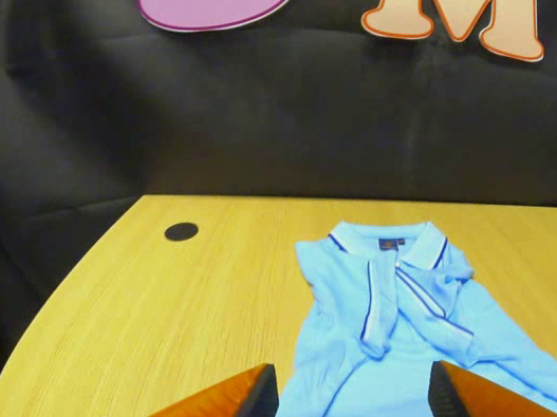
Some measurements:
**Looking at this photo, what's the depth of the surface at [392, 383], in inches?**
around 9.0 in

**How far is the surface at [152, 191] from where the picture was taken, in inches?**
around 24.4 in

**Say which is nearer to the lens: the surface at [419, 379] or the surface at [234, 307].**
the surface at [419, 379]

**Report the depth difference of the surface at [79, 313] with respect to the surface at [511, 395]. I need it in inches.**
around 9.8 in

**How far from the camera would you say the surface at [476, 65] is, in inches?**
around 16.3 in

